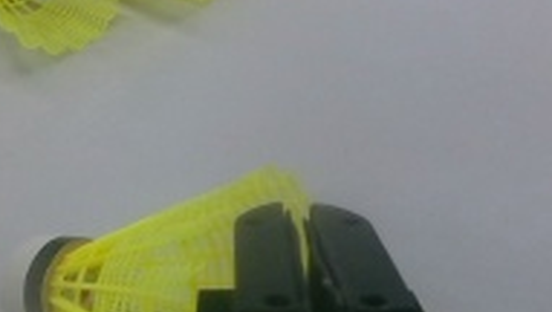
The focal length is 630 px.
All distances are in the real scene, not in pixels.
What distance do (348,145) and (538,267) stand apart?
73 millimetres

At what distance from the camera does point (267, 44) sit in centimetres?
26.9

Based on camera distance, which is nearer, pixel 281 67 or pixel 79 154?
pixel 79 154

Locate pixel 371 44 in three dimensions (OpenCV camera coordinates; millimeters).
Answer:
(39, -45, 267)

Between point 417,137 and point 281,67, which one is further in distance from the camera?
point 281,67

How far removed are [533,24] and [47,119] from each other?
0.202 m

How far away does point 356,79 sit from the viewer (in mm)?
249

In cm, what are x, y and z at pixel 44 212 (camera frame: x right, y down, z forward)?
(-7.6, 1.8, 20.1)

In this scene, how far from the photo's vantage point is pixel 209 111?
0.238 meters

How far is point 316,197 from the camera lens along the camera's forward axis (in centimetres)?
20.5

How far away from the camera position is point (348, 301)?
7.9cm

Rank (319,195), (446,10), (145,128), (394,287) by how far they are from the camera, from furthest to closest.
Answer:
(446,10)
(145,128)
(319,195)
(394,287)

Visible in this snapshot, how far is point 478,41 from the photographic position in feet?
0.876

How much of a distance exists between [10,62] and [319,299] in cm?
22.3

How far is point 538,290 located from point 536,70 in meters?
0.106

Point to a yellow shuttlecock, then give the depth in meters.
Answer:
(137, 284), 0.133 meters

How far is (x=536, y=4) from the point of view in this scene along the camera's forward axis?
0.287 metres

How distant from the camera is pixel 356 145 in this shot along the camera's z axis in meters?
0.222
